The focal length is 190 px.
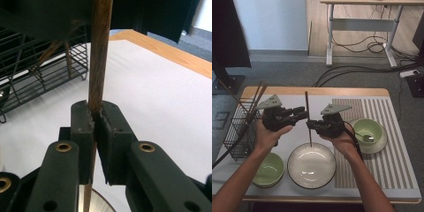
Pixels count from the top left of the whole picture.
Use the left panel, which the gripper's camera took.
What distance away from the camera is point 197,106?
35.4 cm

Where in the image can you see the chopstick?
(99,57)

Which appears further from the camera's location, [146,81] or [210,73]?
[210,73]

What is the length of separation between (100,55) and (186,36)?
2006 millimetres

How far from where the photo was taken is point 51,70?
0.43 metres

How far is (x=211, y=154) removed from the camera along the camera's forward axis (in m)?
0.29

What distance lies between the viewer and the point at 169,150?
11.52 inches

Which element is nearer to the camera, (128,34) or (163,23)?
(128,34)

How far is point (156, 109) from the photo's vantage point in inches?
13.77

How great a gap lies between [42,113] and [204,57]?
156.6 centimetres

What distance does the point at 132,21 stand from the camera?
5.023 feet

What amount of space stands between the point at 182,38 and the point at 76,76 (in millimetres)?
1709

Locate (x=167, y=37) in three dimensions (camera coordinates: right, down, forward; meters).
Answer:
(0.436, -0.496, 1.469)

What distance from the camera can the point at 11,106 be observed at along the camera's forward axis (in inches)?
12.74

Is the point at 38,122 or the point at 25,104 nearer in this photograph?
the point at 38,122

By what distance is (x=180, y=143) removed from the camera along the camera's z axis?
0.30m

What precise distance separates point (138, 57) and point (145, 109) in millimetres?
168

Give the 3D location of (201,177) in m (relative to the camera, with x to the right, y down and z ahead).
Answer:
(0.120, 0.092, 0.265)
